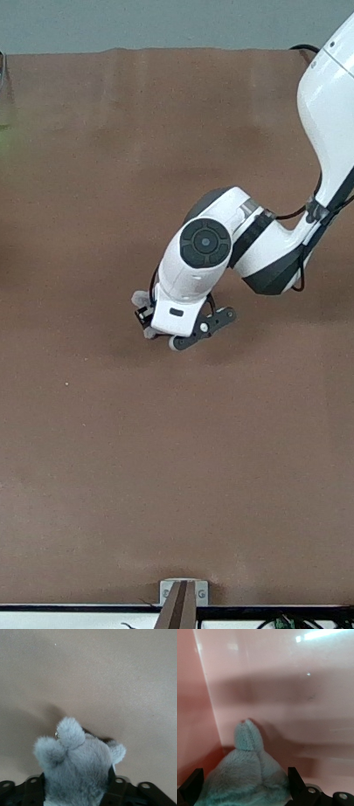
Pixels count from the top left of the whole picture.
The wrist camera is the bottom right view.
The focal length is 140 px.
> The spot at (211, 715) nearer to the lens than the pale grey-green plush toy at (247, 776)?
no
> How far does the pale grey-green plush toy at (247, 776) sit from the spot at (259, 761) in centimeters? Just the number.
2
> Find out if the spot at (259, 761) is farther than 20 centimeters from the camera
no
> Depth to the spot at (216, 748), please. In centimeters, please. Just the number.
18
> The spot at (348, 660) — depth in centimeters? Just the number.
12
> whats closer to the camera the spot at (243, 645) or the spot at (209, 686)
spot at (243, 645)
> What's the length of the vector from the spot at (348, 660) to the spot at (209, 686) in centimeters? Just the number.
14
> What depth does the camera see the spot at (300, 756) at in centimeters? Just the number.
17
